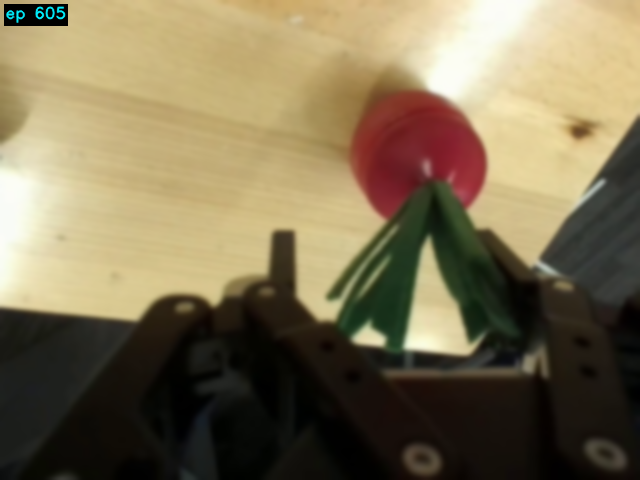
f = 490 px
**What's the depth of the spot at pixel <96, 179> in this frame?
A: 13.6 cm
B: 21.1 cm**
B

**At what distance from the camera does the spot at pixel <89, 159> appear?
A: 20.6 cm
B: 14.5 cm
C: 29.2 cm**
A

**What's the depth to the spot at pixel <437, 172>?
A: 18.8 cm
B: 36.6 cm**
A

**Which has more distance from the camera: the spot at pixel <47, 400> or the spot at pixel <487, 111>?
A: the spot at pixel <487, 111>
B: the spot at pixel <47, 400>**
B

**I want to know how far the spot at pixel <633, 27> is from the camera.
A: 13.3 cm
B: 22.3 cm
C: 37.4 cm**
B

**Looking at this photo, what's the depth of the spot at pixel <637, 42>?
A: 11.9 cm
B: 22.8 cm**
B

